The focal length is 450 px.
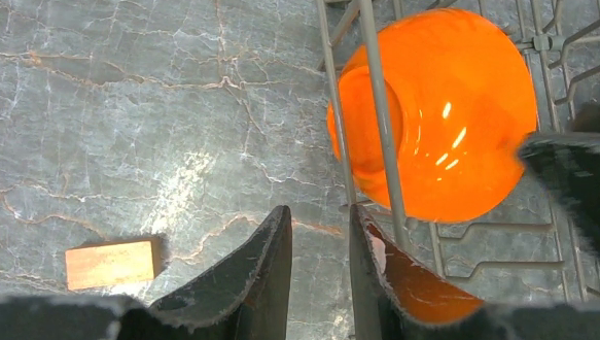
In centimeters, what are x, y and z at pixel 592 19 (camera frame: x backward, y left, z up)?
(-34.6, -24.0, 12.4)

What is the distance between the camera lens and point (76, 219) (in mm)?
297

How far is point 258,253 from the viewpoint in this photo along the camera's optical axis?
10.1 cm

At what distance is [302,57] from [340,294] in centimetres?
17.1

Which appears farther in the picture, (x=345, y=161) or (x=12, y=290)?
(x=12, y=290)

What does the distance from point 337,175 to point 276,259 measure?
0.717 feet

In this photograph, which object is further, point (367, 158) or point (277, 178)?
point (277, 178)

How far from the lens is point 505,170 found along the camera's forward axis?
0.667 feet

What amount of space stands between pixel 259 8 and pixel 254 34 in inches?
0.76

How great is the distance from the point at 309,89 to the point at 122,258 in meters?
0.17

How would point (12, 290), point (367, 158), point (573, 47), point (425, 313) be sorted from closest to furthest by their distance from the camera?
point (425, 313)
point (367, 158)
point (12, 290)
point (573, 47)

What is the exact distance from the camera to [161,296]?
0.30 m

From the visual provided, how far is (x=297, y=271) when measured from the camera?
31.2 centimetres

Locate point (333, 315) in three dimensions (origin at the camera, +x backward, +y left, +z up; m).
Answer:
(-0.314, -0.024, -0.102)

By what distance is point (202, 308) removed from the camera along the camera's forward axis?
0.07 meters

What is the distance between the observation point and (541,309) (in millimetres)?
34

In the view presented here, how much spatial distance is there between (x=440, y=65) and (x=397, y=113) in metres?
0.03

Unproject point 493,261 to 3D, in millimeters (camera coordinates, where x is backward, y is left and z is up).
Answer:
(-329, -147, -69)

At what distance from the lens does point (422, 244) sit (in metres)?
0.32

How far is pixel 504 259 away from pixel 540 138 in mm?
210

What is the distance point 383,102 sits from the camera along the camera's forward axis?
0.15 m

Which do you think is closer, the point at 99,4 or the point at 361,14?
the point at 361,14

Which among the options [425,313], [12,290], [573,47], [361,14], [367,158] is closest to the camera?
[425,313]
